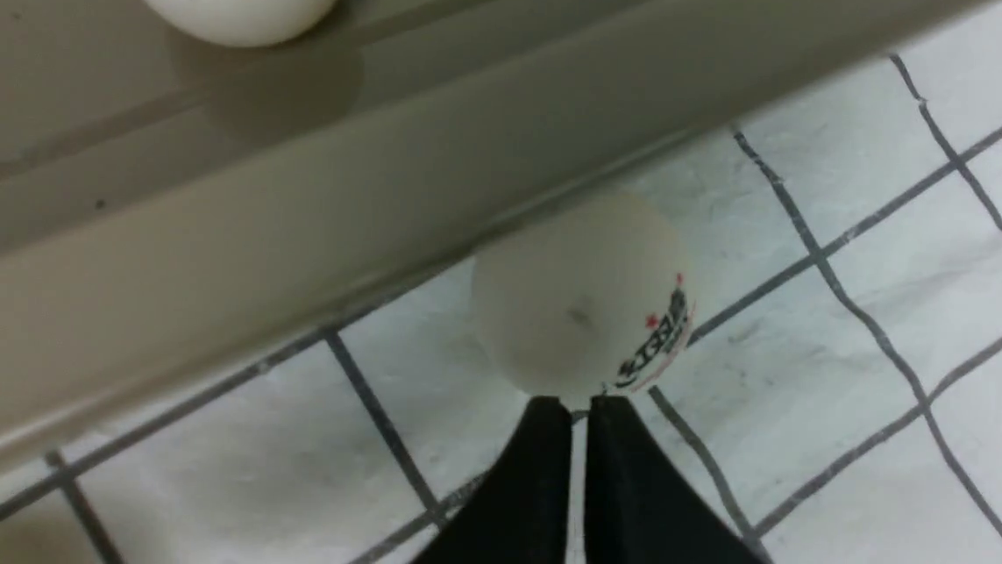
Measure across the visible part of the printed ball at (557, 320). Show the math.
Actual size ≈ 4.5 cm
Edges: (485, 352), (689, 263)
Size in pixels = √((689 − 485)² + (352 − 263)²) = 223 px
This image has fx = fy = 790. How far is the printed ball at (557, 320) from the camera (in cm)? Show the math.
Depth = focal length × actual size ÷ size in pixels = 790 × 4.5 ÷ 223 = 15.9 cm
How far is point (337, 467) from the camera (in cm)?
14.0
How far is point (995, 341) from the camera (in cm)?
17.6
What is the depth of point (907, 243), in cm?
17.8
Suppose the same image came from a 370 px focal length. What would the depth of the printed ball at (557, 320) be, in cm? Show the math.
Depth = focal length × actual size ÷ size in pixels = 370 × 4.5 ÷ 223 = 7.5 cm
